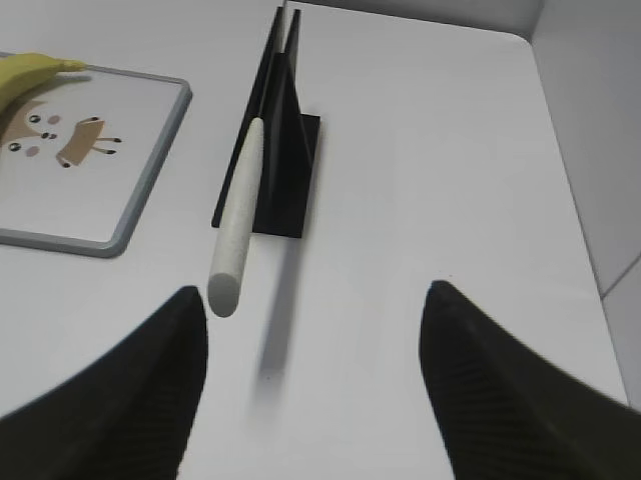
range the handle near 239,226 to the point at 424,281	7.4 inches.
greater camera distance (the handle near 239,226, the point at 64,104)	The point at 64,104.
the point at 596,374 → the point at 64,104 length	20.6 inches.
